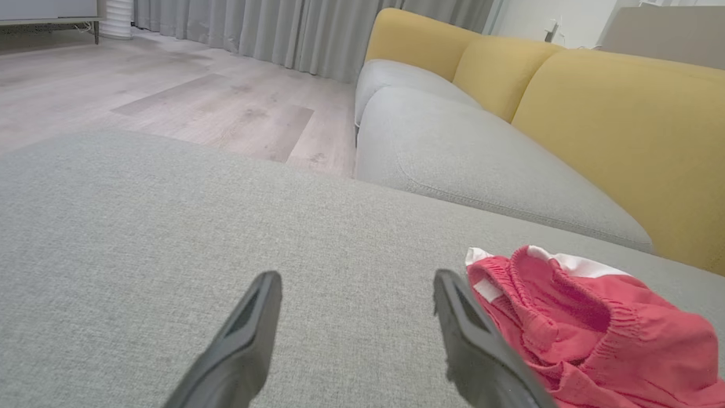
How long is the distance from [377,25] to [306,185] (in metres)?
2.613

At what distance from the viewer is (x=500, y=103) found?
1.790 m

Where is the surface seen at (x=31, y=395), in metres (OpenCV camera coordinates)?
(-0.150, 0.085, 0.156)

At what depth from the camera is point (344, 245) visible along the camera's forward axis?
32.0 cm

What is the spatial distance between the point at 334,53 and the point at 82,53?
1962 millimetres

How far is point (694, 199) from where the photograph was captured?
0.739 m

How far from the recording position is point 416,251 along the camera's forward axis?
338mm

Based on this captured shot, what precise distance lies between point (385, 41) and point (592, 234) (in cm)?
234.9

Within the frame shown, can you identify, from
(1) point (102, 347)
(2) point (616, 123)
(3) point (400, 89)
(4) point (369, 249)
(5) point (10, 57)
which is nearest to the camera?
(1) point (102, 347)

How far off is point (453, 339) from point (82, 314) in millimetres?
210

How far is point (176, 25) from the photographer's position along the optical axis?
11.374 ft

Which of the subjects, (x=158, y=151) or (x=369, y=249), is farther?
(x=158, y=151)

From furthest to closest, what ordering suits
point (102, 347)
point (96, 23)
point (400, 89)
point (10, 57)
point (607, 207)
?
point (96, 23) > point (10, 57) > point (400, 89) > point (607, 207) > point (102, 347)

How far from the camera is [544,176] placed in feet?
2.644

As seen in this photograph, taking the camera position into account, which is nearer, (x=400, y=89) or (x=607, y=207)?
(x=607, y=207)

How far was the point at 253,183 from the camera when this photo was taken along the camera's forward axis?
39.6 cm

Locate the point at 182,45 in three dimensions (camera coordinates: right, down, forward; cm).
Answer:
(-145.3, -127.7, 321.3)

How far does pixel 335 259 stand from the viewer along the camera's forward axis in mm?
297

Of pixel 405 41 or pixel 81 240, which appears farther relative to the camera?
pixel 405 41

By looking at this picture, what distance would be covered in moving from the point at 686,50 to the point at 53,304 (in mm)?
1692

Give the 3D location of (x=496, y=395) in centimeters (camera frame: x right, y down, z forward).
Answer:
(2.6, 3.6, 6.9)

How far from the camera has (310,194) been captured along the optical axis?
1.316 feet

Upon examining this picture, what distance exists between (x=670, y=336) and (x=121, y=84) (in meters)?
2.220
